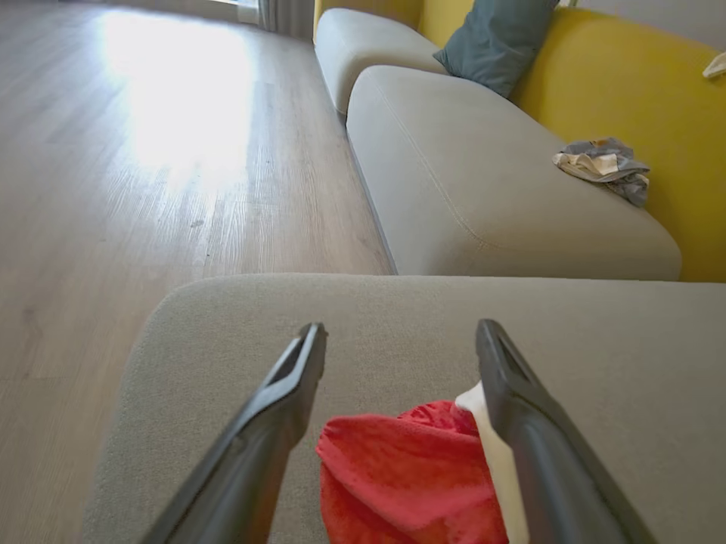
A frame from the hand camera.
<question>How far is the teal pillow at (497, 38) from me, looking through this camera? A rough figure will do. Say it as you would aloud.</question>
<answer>One hundred twenty-six centimetres.</answer>
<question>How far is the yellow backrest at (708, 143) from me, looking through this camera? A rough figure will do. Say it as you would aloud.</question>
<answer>Seventy-two centimetres.</answer>
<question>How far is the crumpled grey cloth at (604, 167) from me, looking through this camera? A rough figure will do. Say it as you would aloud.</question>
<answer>Seventy-nine centimetres.</answer>
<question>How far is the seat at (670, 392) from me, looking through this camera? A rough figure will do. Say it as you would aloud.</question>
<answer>Thirty-nine centimetres.</answer>
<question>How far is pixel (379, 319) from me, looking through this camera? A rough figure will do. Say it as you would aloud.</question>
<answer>Forty-one centimetres.</answer>
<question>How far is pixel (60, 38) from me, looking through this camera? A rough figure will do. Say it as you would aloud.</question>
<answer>Two hundred four centimetres.</answer>
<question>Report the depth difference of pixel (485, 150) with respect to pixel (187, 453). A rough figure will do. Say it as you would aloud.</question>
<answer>Fifty-seven centimetres.</answer>
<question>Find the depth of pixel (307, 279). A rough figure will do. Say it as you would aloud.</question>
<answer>Forty-six centimetres.</answer>
